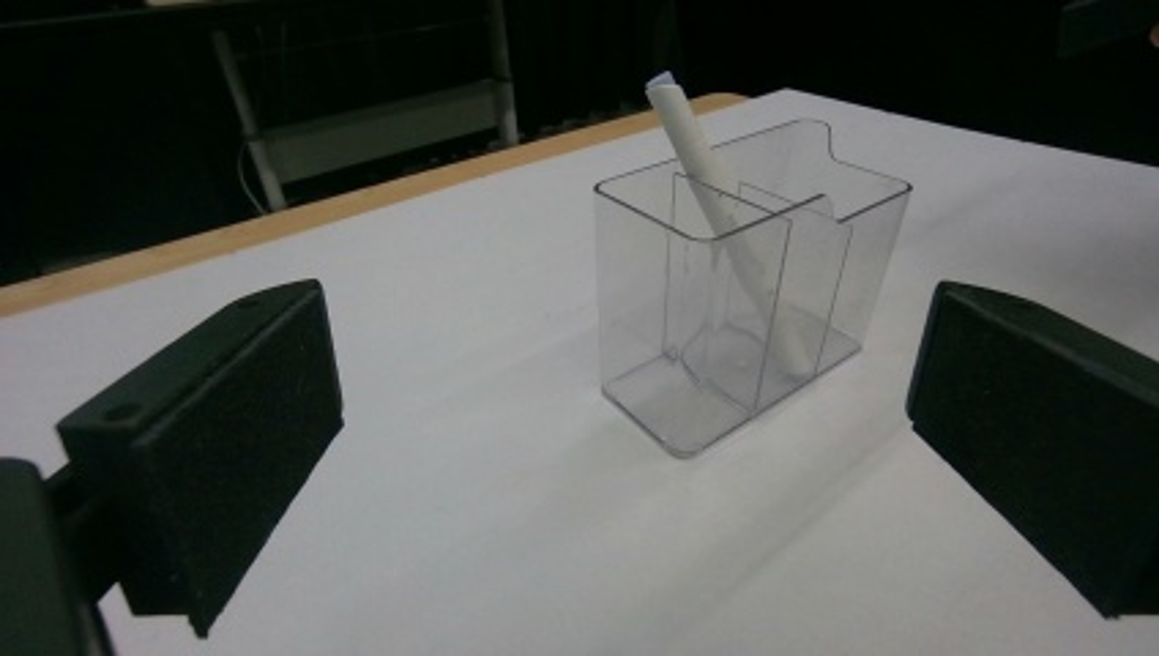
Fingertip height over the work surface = 125 millimetres
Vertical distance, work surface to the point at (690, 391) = 37 millimetres
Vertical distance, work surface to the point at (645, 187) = 97 millimetres
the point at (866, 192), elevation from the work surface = 82 millimetres
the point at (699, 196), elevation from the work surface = 87 millimetres
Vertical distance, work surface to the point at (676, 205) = 85 millimetres
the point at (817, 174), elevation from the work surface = 81 millimetres
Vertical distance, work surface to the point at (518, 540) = 0 millimetres
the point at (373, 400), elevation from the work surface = 0 millimetres
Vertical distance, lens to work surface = 192 millimetres
